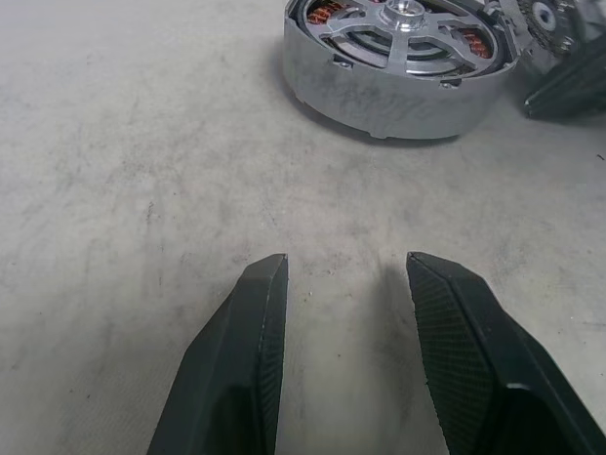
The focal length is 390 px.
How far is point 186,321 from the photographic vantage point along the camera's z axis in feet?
0.30

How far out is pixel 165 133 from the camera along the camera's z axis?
135 millimetres

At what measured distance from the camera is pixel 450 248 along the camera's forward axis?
0.11 metres

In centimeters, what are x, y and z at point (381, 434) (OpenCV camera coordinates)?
(1.6, 4.3, 7.8)

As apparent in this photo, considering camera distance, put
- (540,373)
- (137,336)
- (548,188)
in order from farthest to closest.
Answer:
(548,188) → (137,336) → (540,373)

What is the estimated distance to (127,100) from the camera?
0.15 metres

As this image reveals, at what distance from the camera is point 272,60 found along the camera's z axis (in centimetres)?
16.9

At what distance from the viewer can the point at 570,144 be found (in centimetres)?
15.1

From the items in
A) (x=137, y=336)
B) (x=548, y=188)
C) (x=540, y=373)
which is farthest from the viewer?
(x=548, y=188)

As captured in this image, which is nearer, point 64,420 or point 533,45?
point 64,420

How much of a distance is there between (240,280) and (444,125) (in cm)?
9.0

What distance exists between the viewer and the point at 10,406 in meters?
0.08

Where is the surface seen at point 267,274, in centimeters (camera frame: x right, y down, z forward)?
(-0.9, 1.2, 9.4)

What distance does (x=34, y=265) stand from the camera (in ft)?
0.32

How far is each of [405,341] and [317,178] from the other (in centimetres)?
6.0

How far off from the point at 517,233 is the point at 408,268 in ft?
0.15

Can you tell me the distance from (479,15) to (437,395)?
14.4 cm

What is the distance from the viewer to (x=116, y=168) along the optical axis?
0.12m

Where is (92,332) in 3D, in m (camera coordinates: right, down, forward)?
(-0.049, 0.025, 0.088)

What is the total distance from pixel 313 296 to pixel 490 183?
7.8cm

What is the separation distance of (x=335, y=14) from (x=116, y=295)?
12.3 centimetres

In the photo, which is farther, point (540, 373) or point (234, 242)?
point (234, 242)

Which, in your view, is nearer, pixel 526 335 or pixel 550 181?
pixel 526 335
